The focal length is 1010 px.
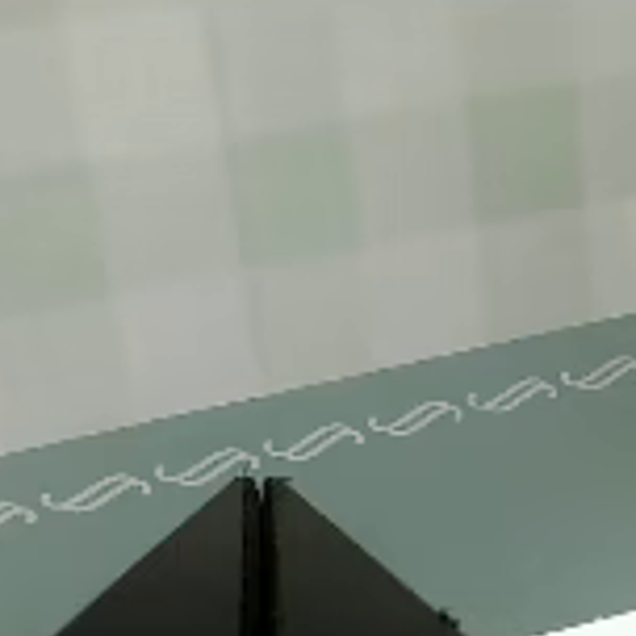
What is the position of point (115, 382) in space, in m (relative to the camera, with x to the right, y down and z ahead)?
(-0.060, 0.019, 0.297)

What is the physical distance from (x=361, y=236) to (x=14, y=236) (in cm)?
10.4

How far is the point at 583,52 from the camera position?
32.8 cm

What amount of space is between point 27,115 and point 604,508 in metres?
0.232

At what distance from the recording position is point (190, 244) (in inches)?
11.74

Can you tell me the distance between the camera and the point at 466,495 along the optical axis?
0.337 metres

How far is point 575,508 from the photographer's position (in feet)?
1.151

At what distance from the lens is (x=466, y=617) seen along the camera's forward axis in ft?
1.126

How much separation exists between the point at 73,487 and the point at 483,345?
13.9 centimetres

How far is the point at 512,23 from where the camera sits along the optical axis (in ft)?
1.048

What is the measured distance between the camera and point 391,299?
0.320 meters

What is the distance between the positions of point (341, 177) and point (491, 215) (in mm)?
52

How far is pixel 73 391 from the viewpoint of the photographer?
294 millimetres

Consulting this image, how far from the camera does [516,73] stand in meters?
0.322

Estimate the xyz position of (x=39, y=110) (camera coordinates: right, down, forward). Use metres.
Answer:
(-0.078, -0.058, 0.281)

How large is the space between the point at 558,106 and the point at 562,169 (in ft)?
0.065

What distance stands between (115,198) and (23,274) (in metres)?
0.034

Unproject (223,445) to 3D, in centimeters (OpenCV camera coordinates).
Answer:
(-2.9, 4.0, 30.9)
